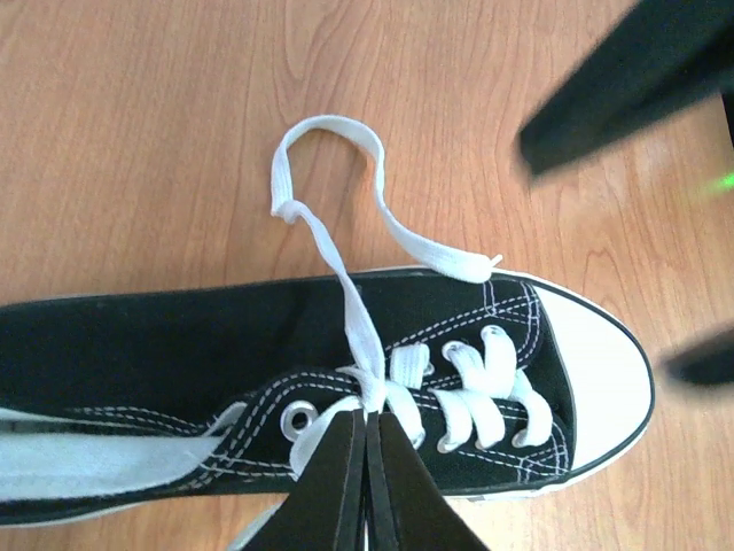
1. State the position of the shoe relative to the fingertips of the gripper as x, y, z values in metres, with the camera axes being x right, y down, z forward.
(-0.061, -0.001, 0.029)
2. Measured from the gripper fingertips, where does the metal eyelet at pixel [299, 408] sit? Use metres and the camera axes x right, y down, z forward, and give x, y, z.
(-0.016, -0.002, 0.016)
